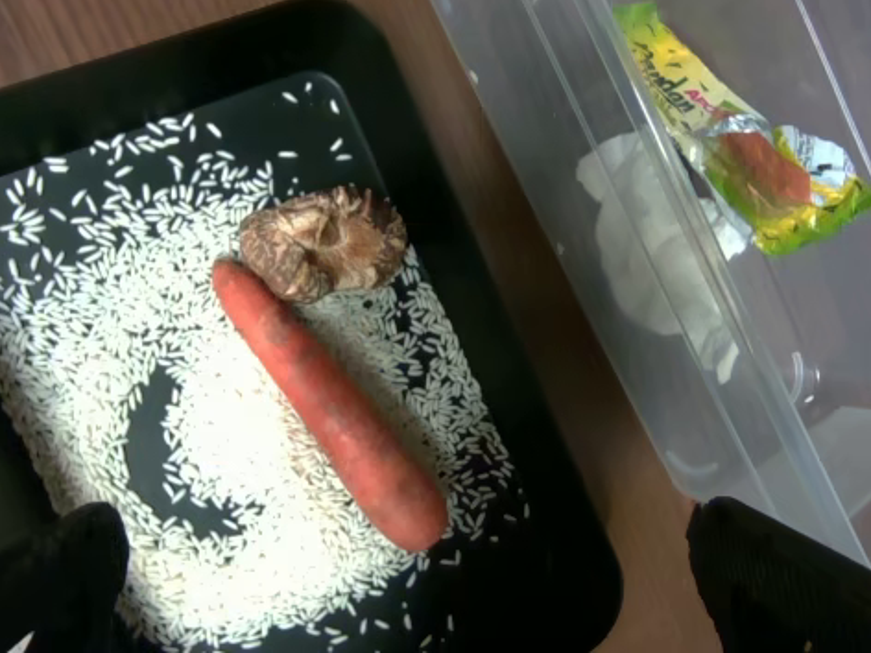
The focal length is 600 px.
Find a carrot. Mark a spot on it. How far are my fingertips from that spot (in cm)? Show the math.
Where the fingertips would meet: pixel (403, 535), depth ≈ 9.5 cm
Carrot: pixel (392, 486), depth ≈ 22.3 cm
Forward = object depth − fingertip depth = 22.3 − 9.5 = 12.8 cm
Right of the fingertips ≈ -0.6 cm
Down from the fingertips ≈ 2.7 cm
Distance = √(forward² + right² + down²) = √(12.8² + (-0.6)² + 2.7²) = 13.1 cm
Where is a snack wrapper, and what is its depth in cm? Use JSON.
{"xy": [781, 172], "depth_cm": 22.9}
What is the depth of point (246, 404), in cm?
23.7
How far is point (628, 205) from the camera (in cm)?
21.0
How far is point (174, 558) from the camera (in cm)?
22.8
